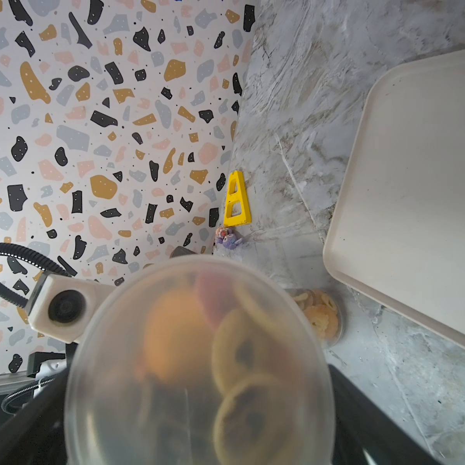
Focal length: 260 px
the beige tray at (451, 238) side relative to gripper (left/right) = right
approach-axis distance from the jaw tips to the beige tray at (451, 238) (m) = 0.182
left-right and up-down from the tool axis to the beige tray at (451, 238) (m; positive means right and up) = (0.265, -0.041)
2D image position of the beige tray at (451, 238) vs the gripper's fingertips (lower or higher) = higher
